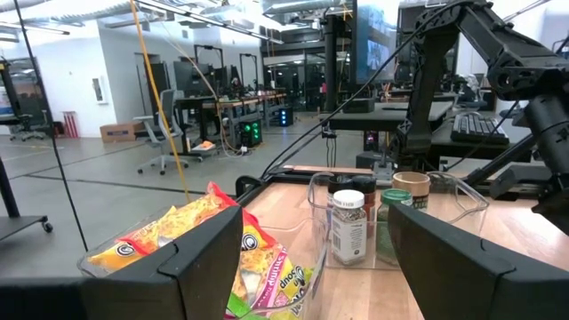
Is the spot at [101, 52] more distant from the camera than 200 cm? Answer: Yes
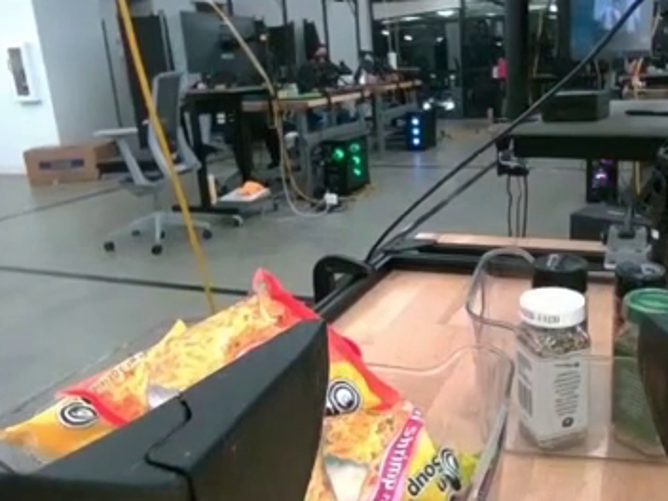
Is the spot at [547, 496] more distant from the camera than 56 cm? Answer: No
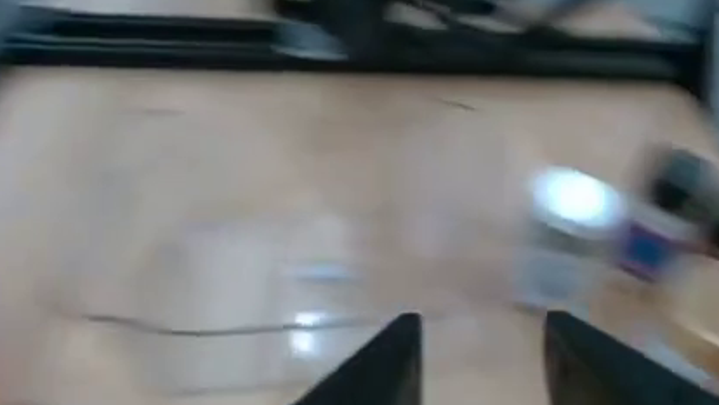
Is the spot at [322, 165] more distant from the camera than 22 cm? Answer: Yes
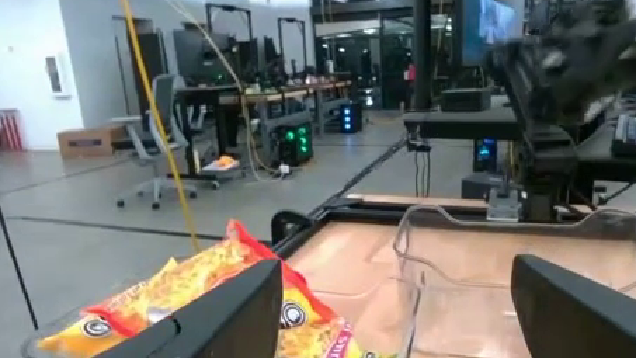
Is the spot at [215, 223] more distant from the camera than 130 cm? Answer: Yes
